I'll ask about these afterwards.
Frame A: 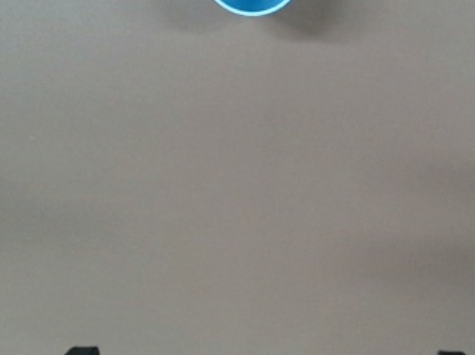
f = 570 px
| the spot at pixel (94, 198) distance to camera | 58.0 centimetres |
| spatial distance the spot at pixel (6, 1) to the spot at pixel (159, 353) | 37.8 centimetres |
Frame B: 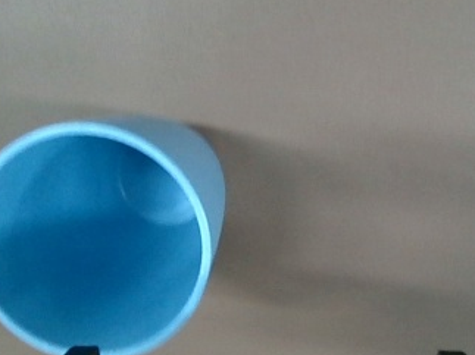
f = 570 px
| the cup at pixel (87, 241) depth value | 25.1 centimetres |
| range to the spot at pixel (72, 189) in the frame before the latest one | 58.1 centimetres |
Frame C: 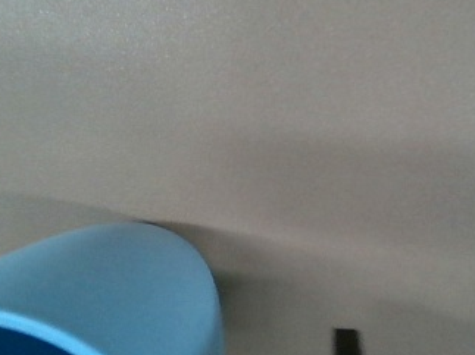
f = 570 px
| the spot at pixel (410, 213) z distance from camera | 18.9 centimetres |
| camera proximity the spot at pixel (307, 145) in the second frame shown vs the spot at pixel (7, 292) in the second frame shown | the spot at pixel (7, 292) in the second frame shown |
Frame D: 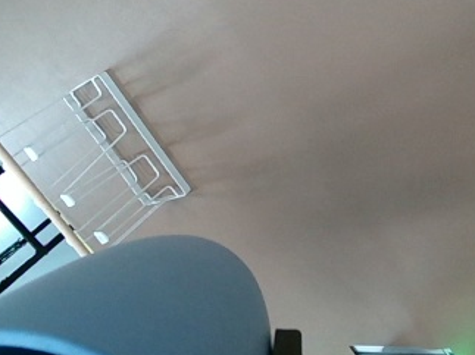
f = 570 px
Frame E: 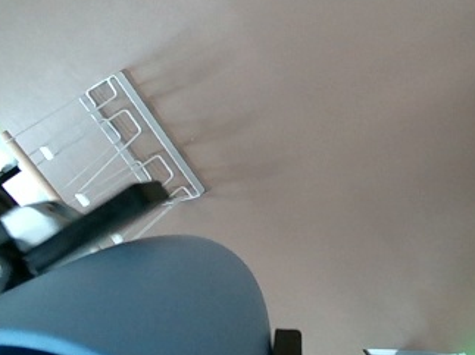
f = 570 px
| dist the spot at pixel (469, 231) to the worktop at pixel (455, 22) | 25.7 centimetres |
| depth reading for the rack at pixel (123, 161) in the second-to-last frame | 96.4 centimetres |
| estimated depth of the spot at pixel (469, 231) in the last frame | 63.3 centimetres |
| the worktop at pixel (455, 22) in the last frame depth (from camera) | 49.4 centimetres |
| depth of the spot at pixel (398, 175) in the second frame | 27.2 centimetres |
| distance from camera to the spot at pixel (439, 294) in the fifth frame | 73.3 centimetres |
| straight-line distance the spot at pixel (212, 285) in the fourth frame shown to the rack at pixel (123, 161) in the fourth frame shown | 84.3 centimetres |
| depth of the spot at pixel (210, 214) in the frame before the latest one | 94.7 centimetres |
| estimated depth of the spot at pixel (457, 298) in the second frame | 28.2 centimetres |
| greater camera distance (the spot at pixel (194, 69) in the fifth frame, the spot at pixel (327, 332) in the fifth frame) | the spot at pixel (327, 332) in the fifth frame |
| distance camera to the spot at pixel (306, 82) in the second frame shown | 26.7 centimetres |
